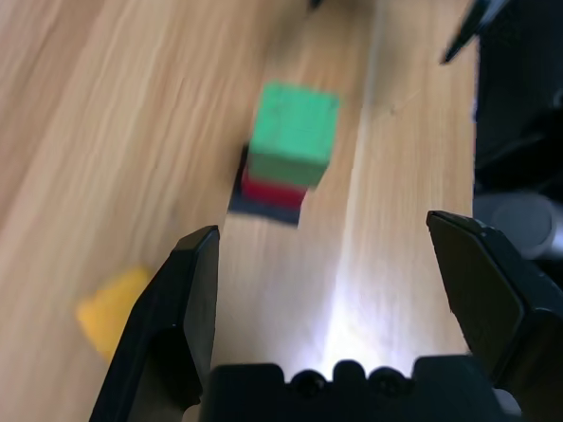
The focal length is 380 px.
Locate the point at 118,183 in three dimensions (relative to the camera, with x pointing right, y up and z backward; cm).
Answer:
(-10.9, 1.8, -25.0)

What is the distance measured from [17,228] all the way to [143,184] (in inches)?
3.22

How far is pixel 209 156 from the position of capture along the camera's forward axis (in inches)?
10.34

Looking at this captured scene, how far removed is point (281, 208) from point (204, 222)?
2.08 inches

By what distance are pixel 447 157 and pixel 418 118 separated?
38mm

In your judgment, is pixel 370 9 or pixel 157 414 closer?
pixel 157 414

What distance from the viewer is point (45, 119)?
258 millimetres

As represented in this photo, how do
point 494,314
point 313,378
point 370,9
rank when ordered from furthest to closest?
point 370,9, point 494,314, point 313,378

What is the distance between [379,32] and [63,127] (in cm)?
25.5

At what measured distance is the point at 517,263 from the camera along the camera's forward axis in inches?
3.34

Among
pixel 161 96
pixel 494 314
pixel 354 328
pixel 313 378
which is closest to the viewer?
pixel 313 378

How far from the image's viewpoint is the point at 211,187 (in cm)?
25.6

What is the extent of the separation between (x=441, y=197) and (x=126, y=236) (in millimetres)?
219

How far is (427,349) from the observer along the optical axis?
0.235 metres

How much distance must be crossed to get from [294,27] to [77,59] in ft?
0.552

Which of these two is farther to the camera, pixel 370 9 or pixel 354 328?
pixel 370 9

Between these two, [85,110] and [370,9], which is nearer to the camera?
[85,110]

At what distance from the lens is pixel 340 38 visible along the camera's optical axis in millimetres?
306

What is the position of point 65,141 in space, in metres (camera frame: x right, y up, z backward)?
(-0.148, 0.047, -0.255)

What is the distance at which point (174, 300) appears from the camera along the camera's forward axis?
83 millimetres

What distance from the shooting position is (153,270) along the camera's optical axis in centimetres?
23.5

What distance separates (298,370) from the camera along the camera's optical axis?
0.223 metres

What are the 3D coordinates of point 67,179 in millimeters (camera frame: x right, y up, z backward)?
(-142, 21, -247)
